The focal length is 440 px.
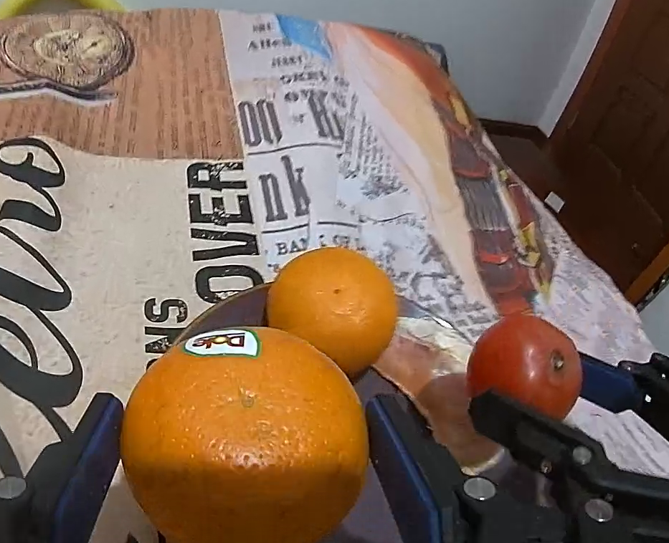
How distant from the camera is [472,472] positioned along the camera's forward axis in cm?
19.3

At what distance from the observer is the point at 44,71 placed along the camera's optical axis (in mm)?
274

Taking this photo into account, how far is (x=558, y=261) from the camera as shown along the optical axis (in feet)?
1.167

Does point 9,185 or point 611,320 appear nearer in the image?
point 9,185

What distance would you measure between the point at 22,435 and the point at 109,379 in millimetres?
50

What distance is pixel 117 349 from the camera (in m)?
0.193

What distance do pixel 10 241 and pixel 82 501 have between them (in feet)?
0.627

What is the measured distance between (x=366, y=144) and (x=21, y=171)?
257 mm

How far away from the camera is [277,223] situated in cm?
28.5

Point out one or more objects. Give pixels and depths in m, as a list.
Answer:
- big orange (244, 445): 0.086 m
- smaller orange (333, 307): 0.195 m

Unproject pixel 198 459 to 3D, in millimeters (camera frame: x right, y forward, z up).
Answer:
(-28, 84, -40)

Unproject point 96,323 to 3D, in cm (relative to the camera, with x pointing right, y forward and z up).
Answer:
(-11.9, 19.8, -2.6)

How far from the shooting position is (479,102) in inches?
68.54

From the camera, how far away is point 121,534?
0.448 ft

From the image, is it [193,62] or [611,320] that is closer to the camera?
[611,320]

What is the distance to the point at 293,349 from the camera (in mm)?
110

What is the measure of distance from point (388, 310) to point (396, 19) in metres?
1.370

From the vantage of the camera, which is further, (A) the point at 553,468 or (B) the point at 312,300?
(B) the point at 312,300
